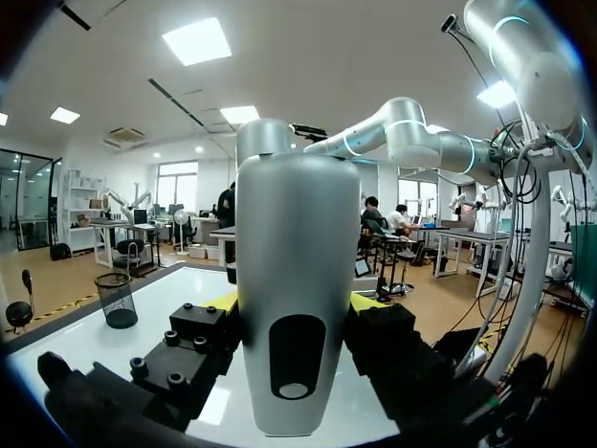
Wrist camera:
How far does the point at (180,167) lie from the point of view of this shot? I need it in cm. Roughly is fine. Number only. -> 520
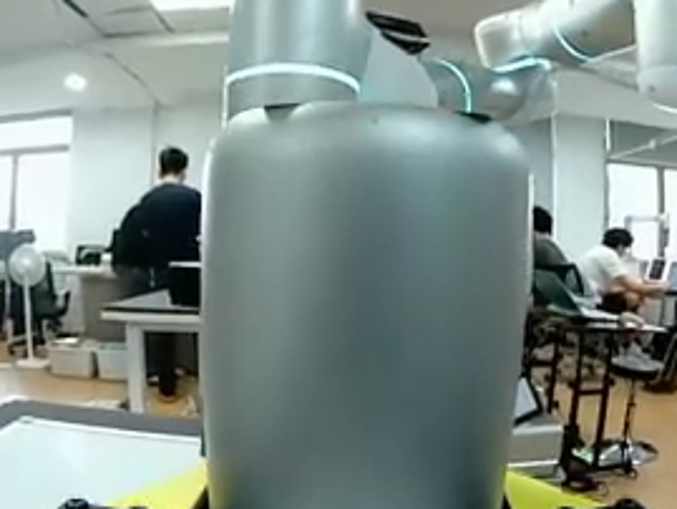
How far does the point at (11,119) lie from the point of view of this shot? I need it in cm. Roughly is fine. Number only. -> 536
